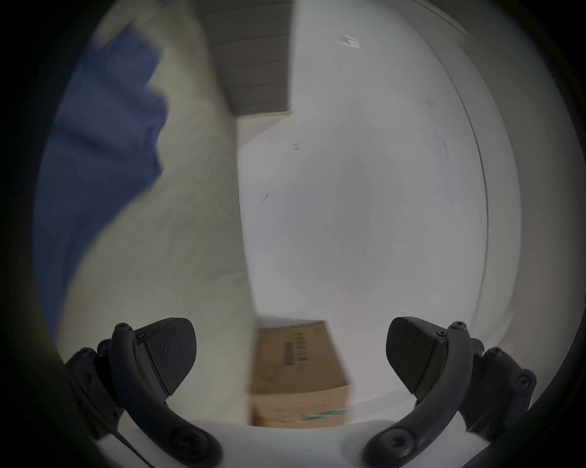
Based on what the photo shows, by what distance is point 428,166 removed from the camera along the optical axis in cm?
112.8

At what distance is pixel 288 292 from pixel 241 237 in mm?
489

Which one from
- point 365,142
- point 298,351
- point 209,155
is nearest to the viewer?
point 209,155

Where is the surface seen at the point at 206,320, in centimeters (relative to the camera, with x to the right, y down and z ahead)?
(-26.9, 26.6, 45.2)

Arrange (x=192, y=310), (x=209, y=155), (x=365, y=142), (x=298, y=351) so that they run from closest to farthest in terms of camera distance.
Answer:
(x=192, y=310)
(x=209, y=155)
(x=298, y=351)
(x=365, y=142)

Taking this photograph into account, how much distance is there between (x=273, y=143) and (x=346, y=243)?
84.8 cm

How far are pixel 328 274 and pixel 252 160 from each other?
93.0 cm

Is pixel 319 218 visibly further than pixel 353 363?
No

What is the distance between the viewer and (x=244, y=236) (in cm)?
109.1

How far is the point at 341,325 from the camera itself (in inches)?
46.69

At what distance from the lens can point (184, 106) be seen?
334 millimetres

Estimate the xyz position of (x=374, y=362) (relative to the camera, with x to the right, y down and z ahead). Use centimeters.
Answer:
(78.3, 123.5, 124.3)

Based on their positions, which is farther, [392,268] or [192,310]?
[392,268]

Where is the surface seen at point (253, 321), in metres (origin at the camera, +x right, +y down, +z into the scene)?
(-0.260, 0.560, 1.008)

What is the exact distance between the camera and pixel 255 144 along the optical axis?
1.06 metres

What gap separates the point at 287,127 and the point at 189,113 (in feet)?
2.75

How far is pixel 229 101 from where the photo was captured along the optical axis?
72.7cm

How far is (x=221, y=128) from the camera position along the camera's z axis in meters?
0.65

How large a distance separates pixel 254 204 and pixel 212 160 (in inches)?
20.45

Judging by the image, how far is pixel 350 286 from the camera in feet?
3.81

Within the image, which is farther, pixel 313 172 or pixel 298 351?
pixel 313 172

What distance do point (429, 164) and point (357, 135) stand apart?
0.73 m

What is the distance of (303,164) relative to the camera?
1091 mm
